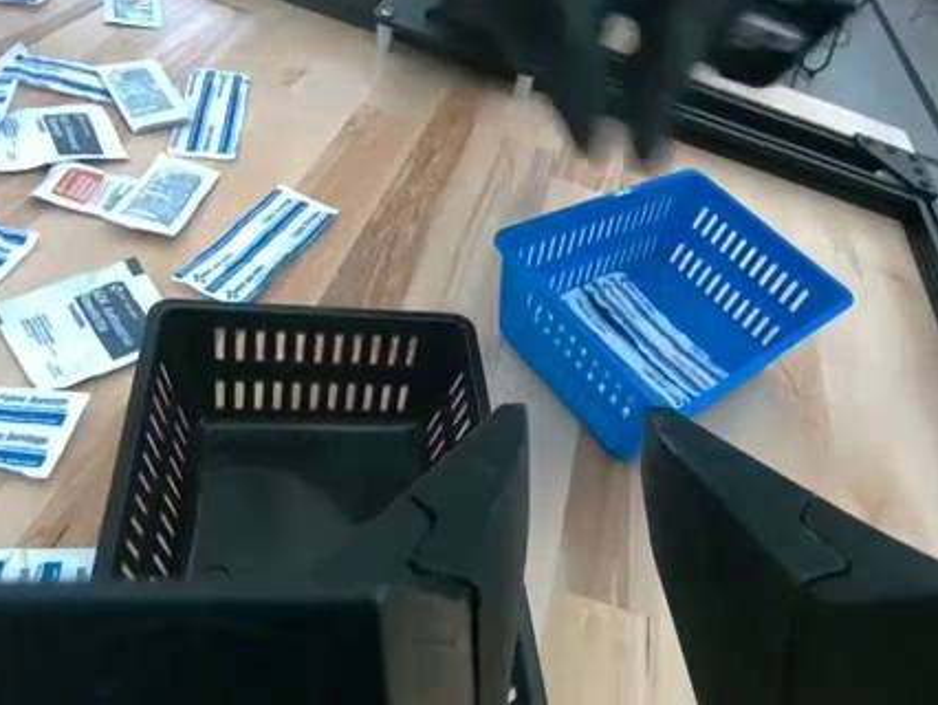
Based on the photo, which is farther from the gripper's fingertips: the black basket at (353, 377) or the blue basket at (740, 289)? -> the blue basket
Which vertical image direction gets the gripper out of the way of the small white packet at (45, 135)? -> down
Pretend the robot grabs the black basket at (353, 377) and brings it to the small white packet at (45, 135). Does the gripper carry it left or right in the frame? -> left
Will the fingertips go beyond the small white packet at (45, 135) if the gripper is pushed forward 20cm? Write 1 for yes and 0 for no. -> 0
